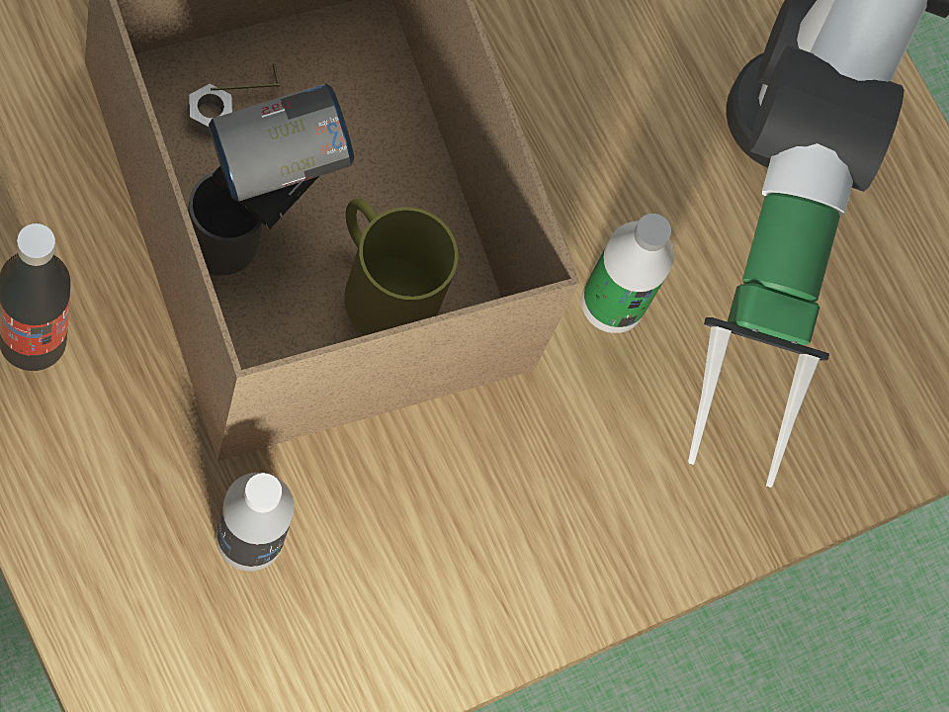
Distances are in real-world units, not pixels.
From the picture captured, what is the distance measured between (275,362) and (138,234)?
1.026 ft

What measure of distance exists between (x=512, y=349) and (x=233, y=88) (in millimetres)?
365

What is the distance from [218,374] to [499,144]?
32.1 centimetres

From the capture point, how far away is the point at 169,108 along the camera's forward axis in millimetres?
2629

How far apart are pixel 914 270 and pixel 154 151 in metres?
0.745

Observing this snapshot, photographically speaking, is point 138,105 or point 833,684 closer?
point 138,105

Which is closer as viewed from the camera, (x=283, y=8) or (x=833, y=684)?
(x=283, y=8)

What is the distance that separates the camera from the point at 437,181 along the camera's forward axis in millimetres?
2646

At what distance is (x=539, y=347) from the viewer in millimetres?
2537

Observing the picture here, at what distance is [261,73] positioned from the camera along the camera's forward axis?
2.656 m

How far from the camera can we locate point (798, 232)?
2.235 metres

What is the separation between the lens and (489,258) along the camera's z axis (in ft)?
8.594

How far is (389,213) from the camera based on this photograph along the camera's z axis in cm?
250.3

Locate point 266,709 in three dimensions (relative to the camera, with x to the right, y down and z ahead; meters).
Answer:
(-0.178, 0.302, 2.457)

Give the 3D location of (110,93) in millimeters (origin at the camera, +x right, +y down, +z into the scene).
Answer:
(-323, -232, 2545)

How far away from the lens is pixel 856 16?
2256mm
